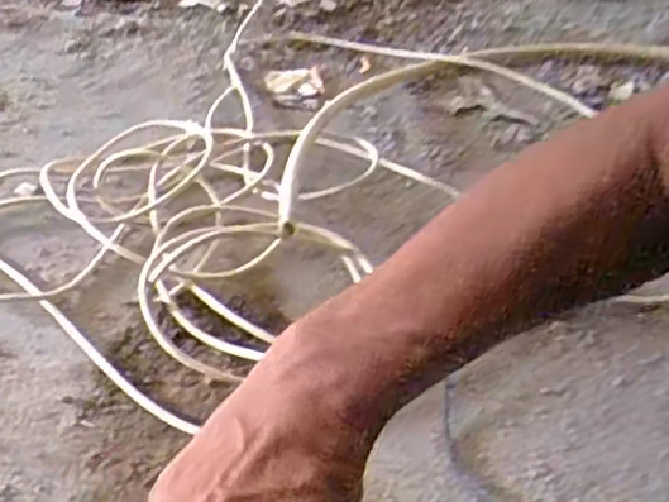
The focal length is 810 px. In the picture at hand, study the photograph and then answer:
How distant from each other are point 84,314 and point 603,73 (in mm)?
1002

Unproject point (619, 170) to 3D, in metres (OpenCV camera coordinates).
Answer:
(0.115, -0.033, 0.378)

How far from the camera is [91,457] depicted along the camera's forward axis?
776 millimetres

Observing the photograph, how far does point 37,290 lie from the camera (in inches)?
36.40

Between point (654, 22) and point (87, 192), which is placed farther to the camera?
point (654, 22)

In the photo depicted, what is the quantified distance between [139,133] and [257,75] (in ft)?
1.057

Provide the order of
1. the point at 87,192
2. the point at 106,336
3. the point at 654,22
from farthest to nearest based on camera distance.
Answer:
the point at 654,22 > the point at 87,192 > the point at 106,336

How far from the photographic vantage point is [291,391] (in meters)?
0.335

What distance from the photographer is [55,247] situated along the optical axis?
100.4cm

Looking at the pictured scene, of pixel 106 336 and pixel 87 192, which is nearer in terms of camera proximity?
pixel 106 336

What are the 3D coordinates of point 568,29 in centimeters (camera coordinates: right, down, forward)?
(40.4, -39.9, 162.1)

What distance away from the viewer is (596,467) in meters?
0.874

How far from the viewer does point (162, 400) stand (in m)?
0.845

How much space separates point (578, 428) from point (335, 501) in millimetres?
647

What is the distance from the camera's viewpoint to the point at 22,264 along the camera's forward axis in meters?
0.989

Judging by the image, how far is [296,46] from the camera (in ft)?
4.924

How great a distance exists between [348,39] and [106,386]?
2.920 feet

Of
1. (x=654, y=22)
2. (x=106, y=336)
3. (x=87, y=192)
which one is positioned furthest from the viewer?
(x=654, y=22)

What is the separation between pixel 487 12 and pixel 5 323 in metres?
1.156

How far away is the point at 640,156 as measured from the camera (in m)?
0.383

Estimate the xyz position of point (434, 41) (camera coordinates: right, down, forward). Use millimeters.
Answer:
(165, -380, 1567)

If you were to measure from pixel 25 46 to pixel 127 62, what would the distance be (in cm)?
19.6
